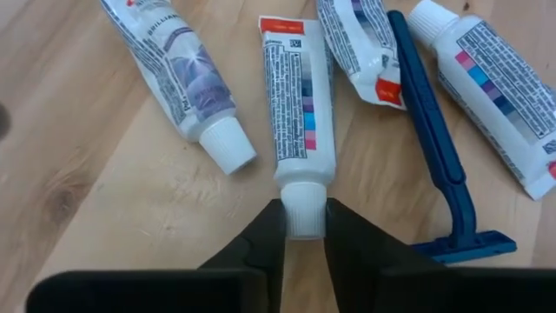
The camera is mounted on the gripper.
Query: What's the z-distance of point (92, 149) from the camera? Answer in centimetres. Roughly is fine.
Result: 12
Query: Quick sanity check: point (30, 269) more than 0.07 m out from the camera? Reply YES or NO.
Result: YES
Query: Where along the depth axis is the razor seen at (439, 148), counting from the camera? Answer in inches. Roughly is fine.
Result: 5
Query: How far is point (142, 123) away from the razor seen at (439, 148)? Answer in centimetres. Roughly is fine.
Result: 13
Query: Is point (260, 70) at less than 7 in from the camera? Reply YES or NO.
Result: YES
